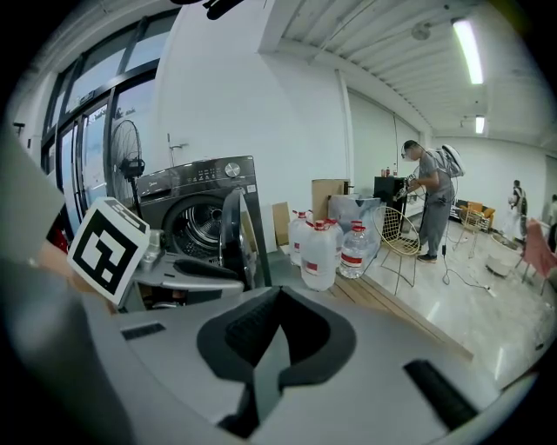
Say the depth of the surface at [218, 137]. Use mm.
1111 mm
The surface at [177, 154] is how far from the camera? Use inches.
40.2 in
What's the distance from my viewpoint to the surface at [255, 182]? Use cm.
62.1 cm
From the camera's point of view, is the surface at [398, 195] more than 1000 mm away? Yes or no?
yes
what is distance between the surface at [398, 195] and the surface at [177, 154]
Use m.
2.937 m
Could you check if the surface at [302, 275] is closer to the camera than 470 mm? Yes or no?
no
